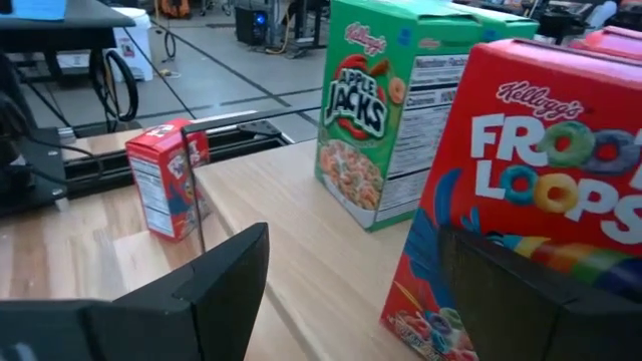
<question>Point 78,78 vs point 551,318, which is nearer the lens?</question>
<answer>point 551,318</answer>
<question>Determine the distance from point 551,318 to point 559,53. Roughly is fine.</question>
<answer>0.07 metres</answer>
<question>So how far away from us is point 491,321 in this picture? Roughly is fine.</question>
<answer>0.08 metres</answer>
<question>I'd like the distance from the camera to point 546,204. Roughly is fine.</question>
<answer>0.09 metres</answer>
